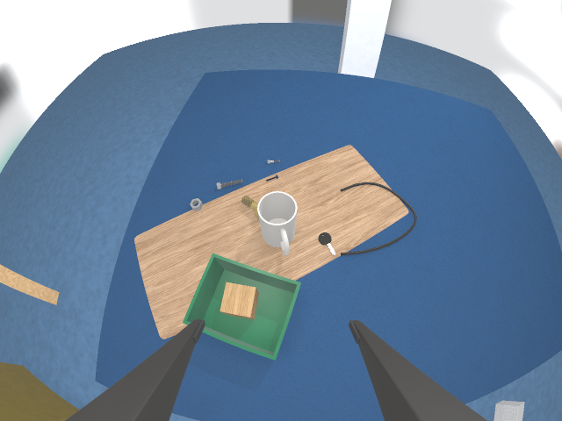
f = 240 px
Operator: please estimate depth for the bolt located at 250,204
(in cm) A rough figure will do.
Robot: approx. 51 centimetres
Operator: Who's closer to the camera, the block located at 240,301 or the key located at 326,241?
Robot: the block
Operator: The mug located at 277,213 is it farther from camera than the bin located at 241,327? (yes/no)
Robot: yes
